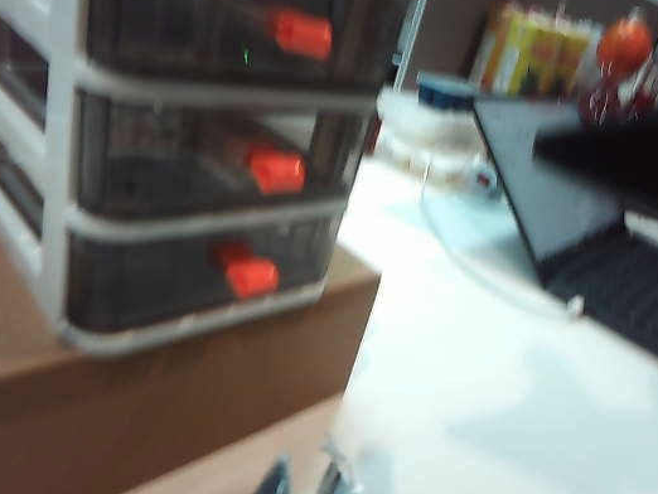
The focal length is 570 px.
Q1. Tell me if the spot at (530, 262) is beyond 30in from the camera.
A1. no

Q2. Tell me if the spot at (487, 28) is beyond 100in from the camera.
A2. no

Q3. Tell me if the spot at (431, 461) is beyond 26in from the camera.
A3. no

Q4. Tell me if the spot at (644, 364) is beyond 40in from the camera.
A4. no

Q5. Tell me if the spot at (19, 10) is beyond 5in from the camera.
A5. yes

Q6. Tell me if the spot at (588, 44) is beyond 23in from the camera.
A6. yes

